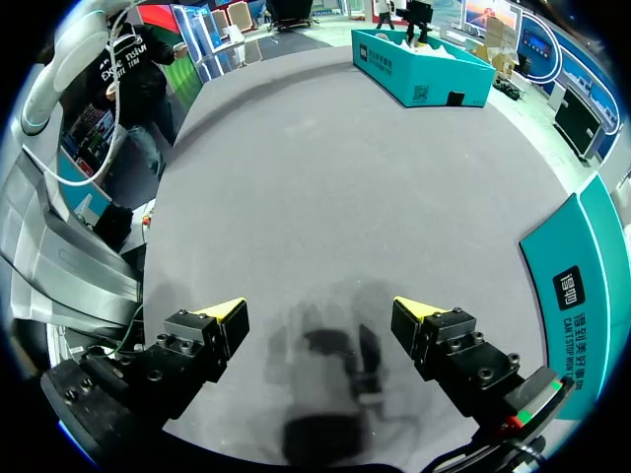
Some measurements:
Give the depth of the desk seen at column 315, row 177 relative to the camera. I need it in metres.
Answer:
0.321
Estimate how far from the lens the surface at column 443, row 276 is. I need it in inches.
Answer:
8.8
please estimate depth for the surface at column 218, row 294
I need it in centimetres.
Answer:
24.9
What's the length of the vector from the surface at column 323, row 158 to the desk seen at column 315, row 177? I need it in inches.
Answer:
1.8
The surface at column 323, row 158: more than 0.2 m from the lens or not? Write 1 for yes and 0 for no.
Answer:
1
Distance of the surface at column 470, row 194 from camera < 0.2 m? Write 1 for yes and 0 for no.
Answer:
0
